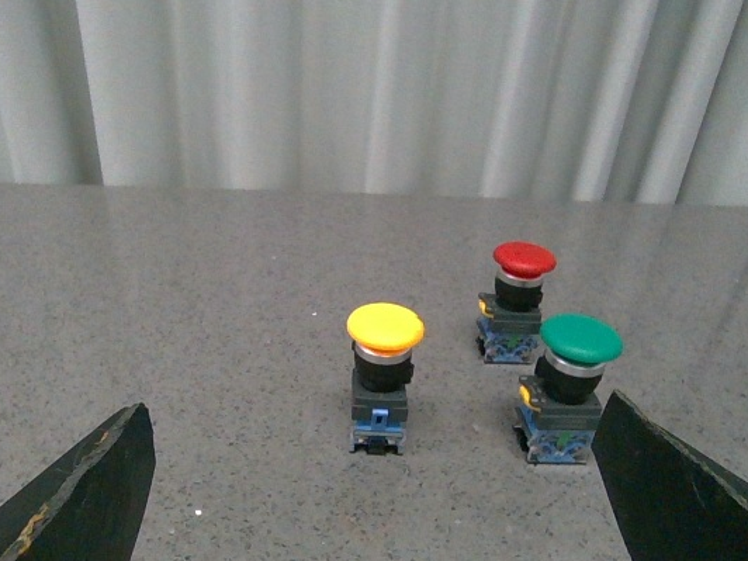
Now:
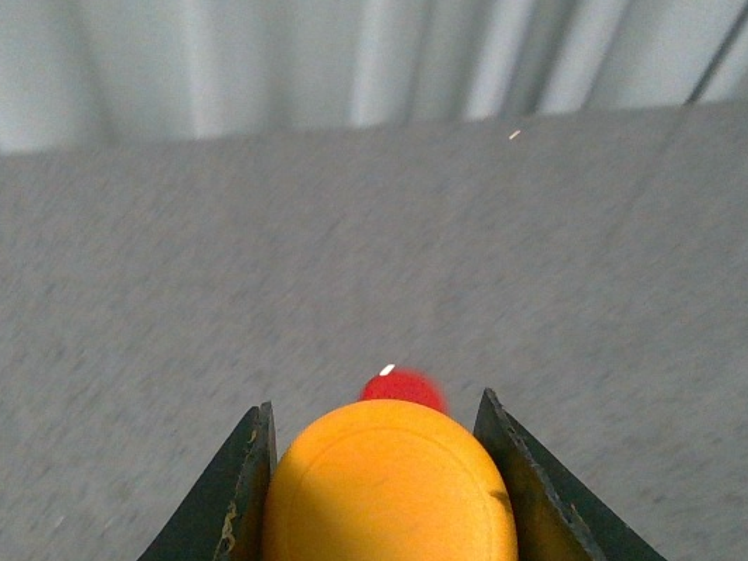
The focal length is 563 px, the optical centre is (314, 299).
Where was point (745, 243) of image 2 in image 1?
out of view
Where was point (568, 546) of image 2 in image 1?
on the gripper
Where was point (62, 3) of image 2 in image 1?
[297, 96]
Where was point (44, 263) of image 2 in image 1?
[260, 240]
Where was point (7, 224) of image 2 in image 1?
[236, 222]
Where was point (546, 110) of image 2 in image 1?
[643, 199]
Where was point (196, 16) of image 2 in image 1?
[382, 107]
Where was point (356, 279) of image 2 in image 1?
[485, 267]
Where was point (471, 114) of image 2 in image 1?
[579, 200]
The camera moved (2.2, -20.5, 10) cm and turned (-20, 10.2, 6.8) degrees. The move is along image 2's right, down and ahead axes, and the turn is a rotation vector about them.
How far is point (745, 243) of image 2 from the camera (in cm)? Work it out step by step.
Same point in image 1: out of view, so can't triangulate
Estimated depth ~ 43.4 cm
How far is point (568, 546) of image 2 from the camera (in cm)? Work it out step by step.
Same point in image 1: it moves with the camera, so can't triangulate
Estimated depth ~ 6.8 cm
